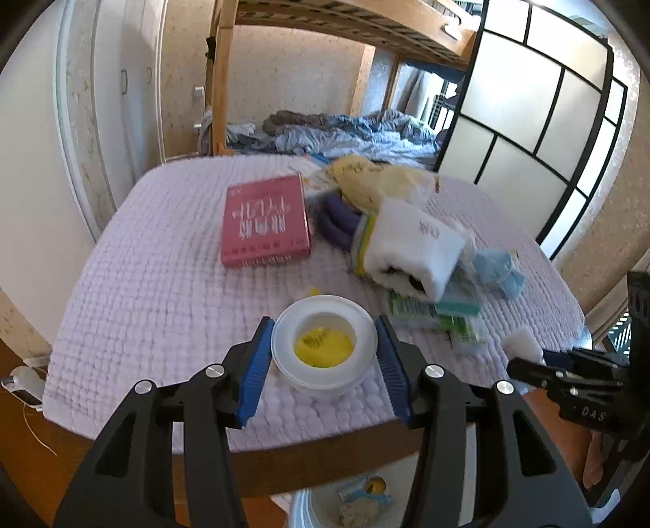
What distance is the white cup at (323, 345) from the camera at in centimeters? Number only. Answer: 15.4
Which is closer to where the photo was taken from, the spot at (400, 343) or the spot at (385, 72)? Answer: spot at (400, 343)
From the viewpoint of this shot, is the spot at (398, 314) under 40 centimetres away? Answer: Yes.
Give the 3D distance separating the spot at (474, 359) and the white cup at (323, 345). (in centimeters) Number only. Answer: 13.7
